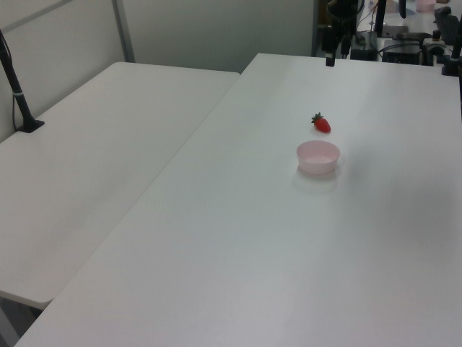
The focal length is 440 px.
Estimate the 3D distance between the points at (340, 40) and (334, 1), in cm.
9.1
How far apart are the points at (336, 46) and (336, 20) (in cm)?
6.1
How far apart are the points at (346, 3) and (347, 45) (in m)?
0.15
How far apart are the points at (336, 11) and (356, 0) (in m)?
0.05
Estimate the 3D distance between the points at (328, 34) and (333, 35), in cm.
1.4
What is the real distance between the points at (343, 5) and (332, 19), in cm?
4.2
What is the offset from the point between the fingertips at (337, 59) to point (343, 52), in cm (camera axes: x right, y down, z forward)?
2.4, -2.6, 2.6
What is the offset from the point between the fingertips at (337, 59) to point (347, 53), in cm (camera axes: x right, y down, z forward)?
3.2, -2.3, 2.1
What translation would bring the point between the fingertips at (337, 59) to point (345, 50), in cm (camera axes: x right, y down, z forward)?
2.6, -3.0, 2.1
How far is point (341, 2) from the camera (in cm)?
102.8
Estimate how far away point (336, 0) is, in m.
1.05
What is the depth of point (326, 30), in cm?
104.8
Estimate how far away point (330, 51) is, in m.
1.06
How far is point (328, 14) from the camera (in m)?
1.06
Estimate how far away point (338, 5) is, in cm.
103.5
